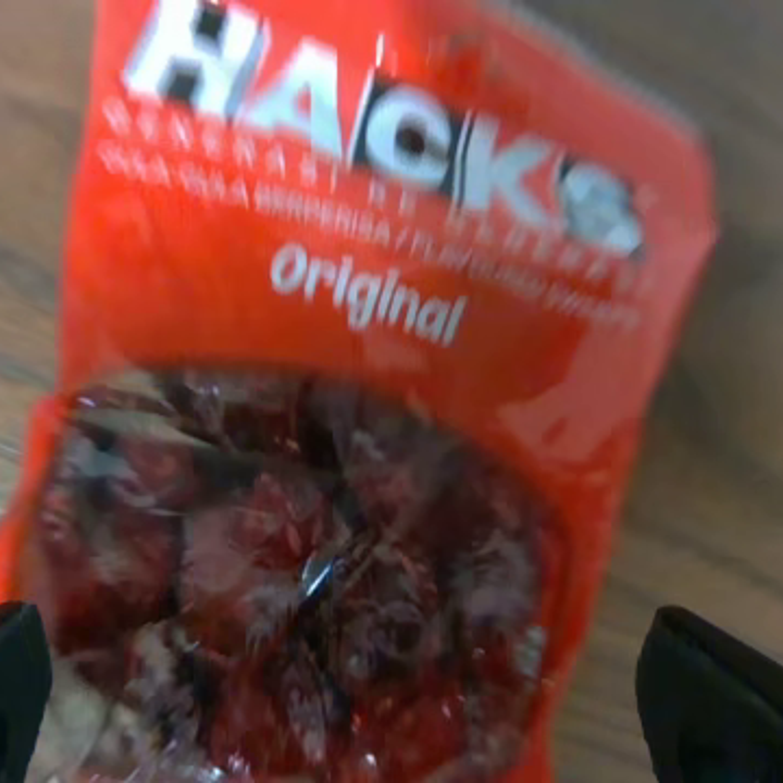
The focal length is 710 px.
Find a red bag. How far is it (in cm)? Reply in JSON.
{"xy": [388, 242], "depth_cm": 11.0}
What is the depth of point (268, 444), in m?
0.106
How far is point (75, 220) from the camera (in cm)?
10.7
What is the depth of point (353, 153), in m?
0.113
